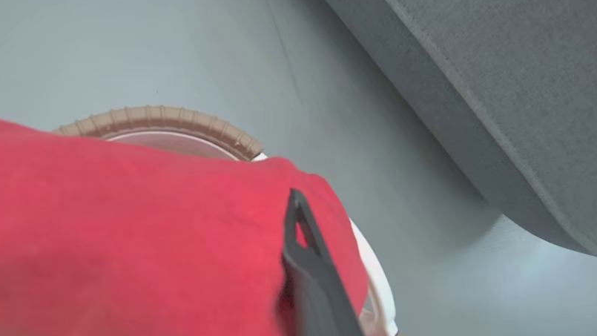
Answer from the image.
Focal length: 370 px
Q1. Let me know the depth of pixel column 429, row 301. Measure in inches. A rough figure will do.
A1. 16 in, roughly.

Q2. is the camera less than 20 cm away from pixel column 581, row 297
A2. No

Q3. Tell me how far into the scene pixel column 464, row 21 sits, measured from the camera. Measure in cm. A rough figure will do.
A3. Close to 27 cm.

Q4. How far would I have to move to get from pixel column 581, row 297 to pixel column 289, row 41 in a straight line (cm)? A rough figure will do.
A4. I get 52 cm.

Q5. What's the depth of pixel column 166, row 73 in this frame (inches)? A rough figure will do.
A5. 14 in, roughly.

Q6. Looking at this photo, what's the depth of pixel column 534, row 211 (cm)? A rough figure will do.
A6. Its depth is about 32 cm.

